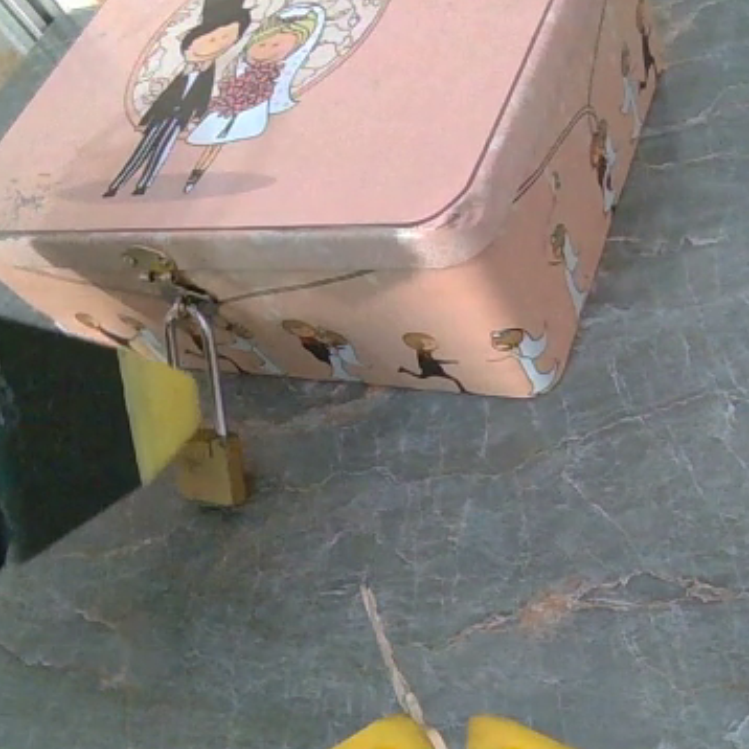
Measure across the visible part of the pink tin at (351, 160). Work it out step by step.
True size ≈ 25.2 cm
Edge pixels: (8, 132), (621, 182)
Size in the image = √((621 − 8)² + (182 − 132)²) = 615 px
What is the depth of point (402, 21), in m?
0.265
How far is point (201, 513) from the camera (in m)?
0.311
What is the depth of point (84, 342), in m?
0.205
